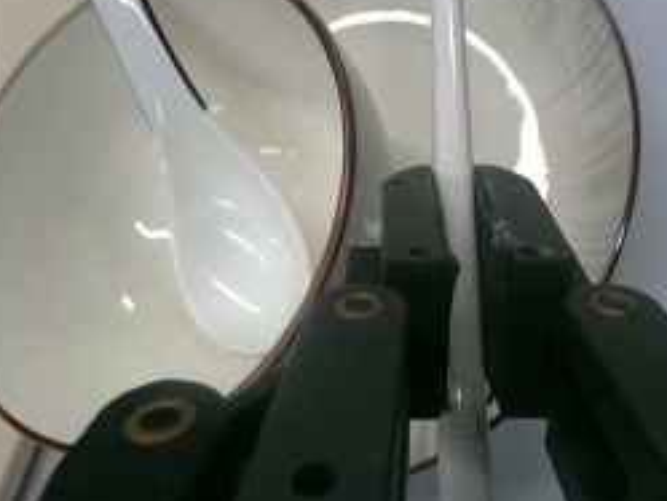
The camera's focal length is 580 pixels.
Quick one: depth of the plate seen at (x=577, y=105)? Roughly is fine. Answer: Its depth is about 15 cm.
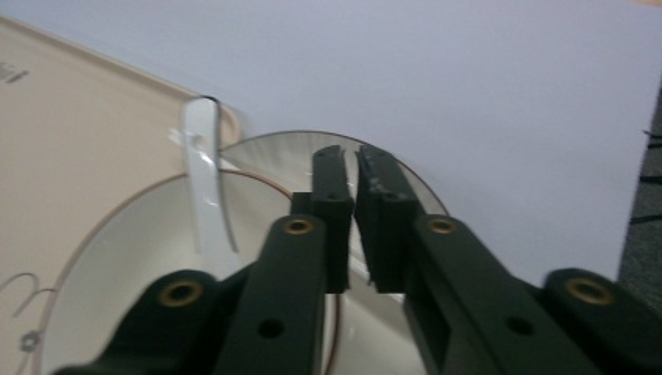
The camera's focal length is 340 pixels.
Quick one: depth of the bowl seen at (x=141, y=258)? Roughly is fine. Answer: Its depth is about 16 cm.
